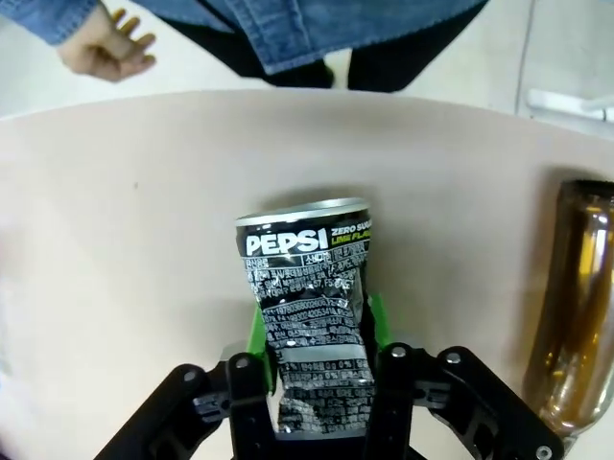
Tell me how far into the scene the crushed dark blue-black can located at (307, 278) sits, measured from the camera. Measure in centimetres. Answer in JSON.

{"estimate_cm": 11.1}

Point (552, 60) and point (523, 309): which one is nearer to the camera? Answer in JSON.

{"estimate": "point (523, 309)"}

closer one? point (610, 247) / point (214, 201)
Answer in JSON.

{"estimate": "point (610, 247)"}

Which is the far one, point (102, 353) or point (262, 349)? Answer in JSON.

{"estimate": "point (102, 353)"}

